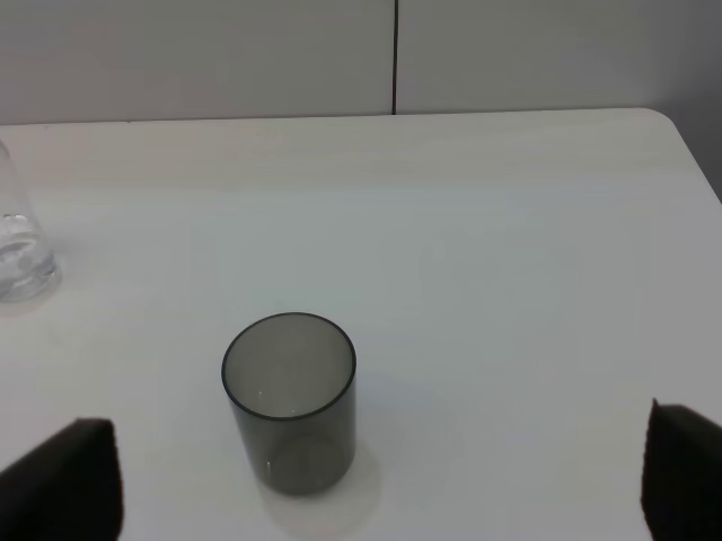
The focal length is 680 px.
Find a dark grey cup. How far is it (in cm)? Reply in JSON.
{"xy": [289, 366], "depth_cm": 38.5}
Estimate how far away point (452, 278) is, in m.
0.52
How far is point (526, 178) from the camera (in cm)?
61.0
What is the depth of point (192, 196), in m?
0.60
